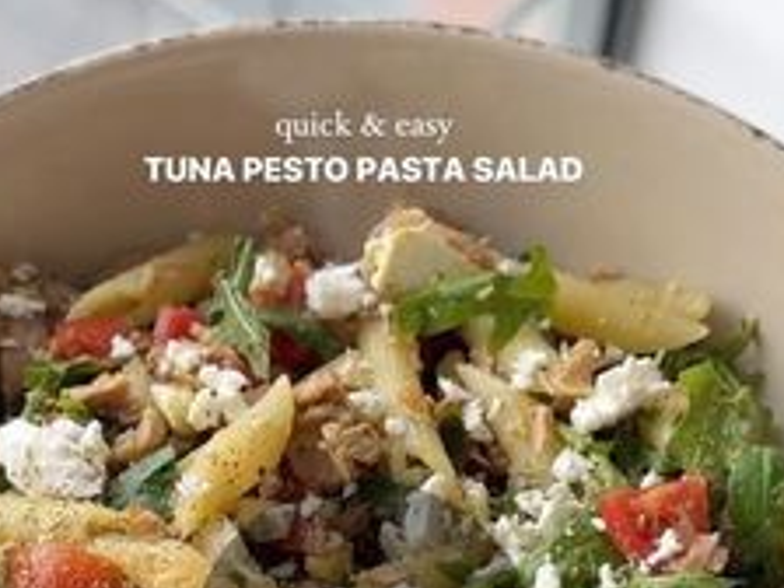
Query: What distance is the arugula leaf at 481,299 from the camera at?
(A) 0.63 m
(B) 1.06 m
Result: A
